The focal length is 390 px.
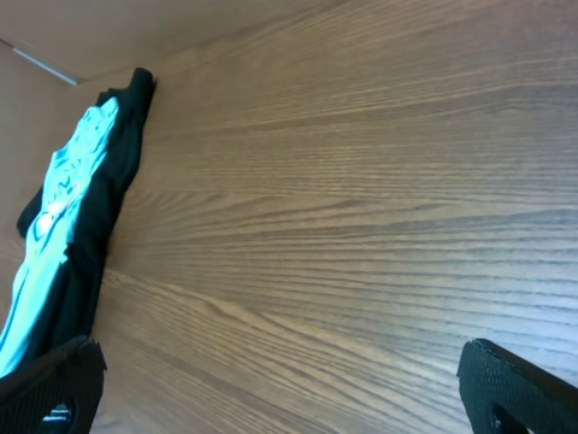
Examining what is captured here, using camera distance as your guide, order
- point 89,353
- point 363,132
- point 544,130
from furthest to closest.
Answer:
point 363,132
point 544,130
point 89,353

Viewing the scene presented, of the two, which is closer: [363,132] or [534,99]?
[534,99]

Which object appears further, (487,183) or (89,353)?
(487,183)

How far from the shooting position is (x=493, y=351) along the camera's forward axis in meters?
0.083

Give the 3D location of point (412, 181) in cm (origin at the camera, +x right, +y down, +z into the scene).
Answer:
(10.6, -3.1, 33.8)

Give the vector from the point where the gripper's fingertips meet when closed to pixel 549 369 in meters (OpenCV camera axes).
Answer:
(0.164, 0.060, 0.149)

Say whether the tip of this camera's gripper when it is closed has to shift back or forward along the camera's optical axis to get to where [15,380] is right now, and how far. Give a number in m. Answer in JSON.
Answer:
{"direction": "back", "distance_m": 0.028}

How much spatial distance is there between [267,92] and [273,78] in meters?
0.018

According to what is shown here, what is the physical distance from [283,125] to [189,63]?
272mm

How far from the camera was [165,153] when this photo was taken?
22.64 inches

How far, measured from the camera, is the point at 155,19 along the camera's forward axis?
0.588 m

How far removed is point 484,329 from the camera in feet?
0.890

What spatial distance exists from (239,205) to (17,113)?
71.5cm

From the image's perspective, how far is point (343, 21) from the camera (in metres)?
0.452

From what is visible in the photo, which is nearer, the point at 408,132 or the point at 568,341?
the point at 568,341

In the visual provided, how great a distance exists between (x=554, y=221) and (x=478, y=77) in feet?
0.460

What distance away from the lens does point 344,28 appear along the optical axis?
44.7cm

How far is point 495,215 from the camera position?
29.2cm

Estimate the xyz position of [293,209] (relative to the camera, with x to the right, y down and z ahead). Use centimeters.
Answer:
(0.4, -0.8, 40.3)

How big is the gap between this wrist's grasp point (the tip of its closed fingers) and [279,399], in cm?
27.5

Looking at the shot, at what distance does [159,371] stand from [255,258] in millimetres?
172

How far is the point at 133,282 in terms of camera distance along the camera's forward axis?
0.514m

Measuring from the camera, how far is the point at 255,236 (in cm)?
41.8

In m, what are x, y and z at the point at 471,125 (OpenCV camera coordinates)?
(0.151, -0.075, 0.324)

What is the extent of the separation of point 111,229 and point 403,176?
1.464 feet

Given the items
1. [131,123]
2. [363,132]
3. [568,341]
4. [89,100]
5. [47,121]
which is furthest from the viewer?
[47,121]

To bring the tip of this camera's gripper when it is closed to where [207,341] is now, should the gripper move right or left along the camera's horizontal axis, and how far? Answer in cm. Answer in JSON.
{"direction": "left", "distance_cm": 8.3}
